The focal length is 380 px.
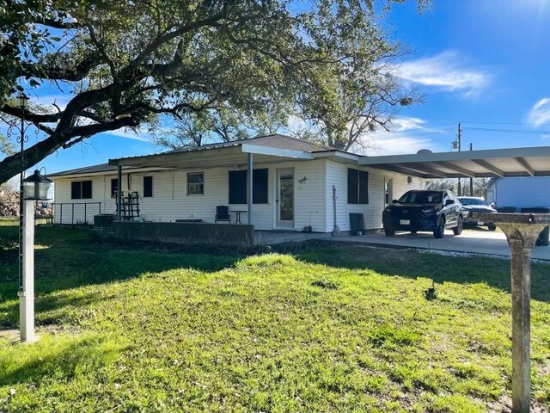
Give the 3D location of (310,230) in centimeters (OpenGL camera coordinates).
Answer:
(118, -78, -1257)

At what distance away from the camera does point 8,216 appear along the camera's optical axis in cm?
2967

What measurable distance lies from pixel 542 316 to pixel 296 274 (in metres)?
3.46

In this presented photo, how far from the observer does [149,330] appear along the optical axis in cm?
396

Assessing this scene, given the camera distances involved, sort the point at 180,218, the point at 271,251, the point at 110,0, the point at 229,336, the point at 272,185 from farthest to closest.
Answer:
1. the point at 180,218
2. the point at 272,185
3. the point at 271,251
4. the point at 110,0
5. the point at 229,336

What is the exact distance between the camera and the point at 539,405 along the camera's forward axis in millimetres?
2695

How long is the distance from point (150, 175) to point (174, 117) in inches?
203

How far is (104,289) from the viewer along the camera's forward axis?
570cm

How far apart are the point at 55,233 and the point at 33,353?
13.0 meters

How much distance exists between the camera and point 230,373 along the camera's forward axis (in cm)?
305

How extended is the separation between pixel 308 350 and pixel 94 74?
10539 mm

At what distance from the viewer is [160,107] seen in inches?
458

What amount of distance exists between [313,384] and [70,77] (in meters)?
9.44

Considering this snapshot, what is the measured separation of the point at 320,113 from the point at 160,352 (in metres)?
6.58

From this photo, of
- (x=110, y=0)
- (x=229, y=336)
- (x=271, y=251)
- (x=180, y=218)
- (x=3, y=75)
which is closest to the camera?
(x=229, y=336)

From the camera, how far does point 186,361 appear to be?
324 centimetres

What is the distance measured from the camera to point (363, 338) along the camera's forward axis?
3795 millimetres

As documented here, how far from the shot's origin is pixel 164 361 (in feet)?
10.6

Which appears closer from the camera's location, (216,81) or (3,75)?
(3,75)

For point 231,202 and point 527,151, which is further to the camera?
point 231,202

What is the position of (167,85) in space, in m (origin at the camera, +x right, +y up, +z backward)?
(-2.78, 3.11, -9.81)

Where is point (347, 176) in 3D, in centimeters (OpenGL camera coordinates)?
(258, 105, -1352)

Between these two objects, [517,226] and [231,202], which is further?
[231,202]
